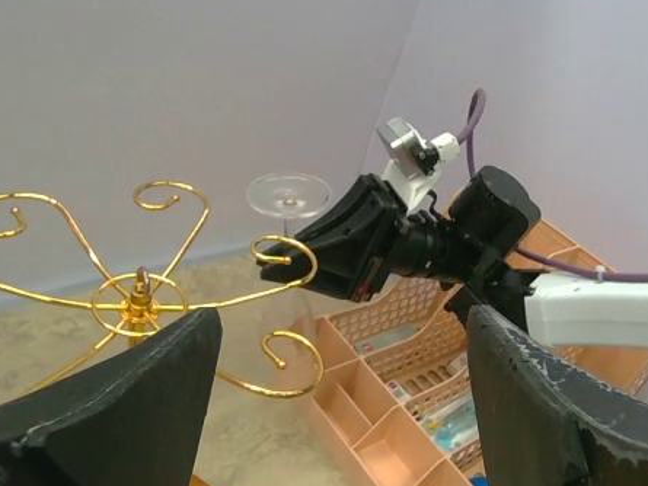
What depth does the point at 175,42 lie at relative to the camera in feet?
2.36

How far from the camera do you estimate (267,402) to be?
0.74 meters

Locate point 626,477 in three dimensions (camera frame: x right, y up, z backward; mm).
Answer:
(32, -25, -57)

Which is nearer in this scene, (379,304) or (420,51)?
(379,304)

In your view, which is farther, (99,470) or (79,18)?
(79,18)

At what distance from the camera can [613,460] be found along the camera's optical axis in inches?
2.36

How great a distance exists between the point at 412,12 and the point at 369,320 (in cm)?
53.2

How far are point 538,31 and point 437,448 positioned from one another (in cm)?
59.9

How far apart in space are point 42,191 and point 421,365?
558 millimetres

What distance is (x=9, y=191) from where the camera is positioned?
27.70 inches

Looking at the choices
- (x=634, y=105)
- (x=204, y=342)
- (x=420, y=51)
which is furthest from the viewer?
(x=420, y=51)

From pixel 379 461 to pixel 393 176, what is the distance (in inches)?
14.46

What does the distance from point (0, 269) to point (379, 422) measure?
0.52 m

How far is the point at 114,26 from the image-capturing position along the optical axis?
2.173ft

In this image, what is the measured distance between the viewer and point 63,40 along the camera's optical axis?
25.10 inches

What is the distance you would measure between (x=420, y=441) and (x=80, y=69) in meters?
0.58

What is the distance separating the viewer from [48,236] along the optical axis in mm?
771

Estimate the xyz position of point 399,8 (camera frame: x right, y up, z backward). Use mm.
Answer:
(127, 392, -923)

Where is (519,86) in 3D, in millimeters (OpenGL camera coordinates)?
(300, 240, -838)

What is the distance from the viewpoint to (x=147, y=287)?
1.210 ft

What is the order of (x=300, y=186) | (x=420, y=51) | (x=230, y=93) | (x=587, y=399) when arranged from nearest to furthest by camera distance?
(x=587, y=399) < (x=300, y=186) < (x=230, y=93) < (x=420, y=51)

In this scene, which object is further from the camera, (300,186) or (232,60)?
(232,60)

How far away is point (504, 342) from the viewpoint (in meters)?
0.11
